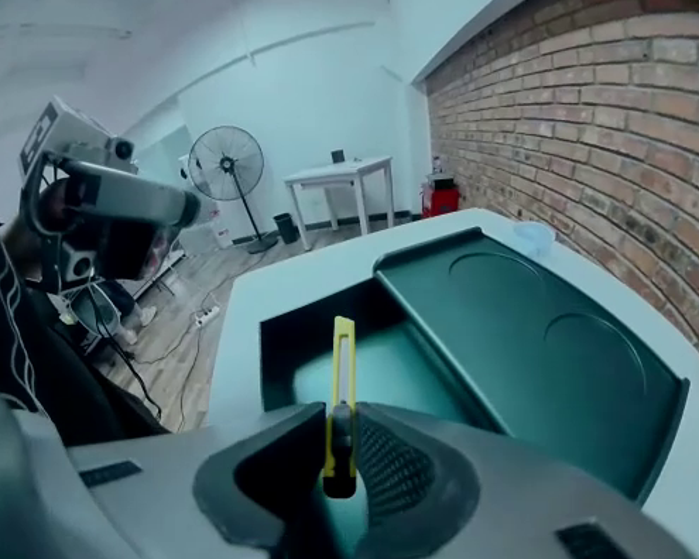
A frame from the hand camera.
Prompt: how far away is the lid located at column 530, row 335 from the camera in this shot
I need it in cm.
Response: 10.9 cm.

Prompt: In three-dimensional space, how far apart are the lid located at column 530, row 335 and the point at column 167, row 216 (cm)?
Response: 23.8 cm.

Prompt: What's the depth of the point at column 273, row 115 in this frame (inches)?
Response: 71.8 in.

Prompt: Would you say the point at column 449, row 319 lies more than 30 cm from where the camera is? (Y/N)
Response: N.

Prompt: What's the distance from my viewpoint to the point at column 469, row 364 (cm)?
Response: 10.7 cm.

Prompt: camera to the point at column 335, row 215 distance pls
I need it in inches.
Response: 95.7 in.

